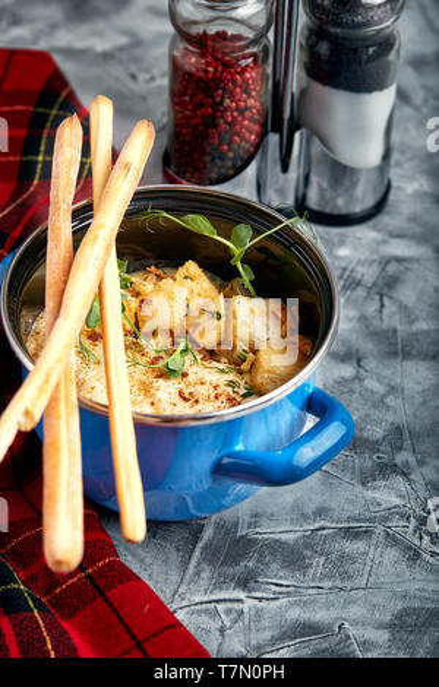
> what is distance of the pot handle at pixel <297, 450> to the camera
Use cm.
54.7 cm
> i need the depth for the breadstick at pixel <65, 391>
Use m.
0.531 m
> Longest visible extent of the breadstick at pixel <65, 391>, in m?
0.171 m
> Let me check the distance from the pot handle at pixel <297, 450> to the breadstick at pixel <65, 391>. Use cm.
9.5 cm
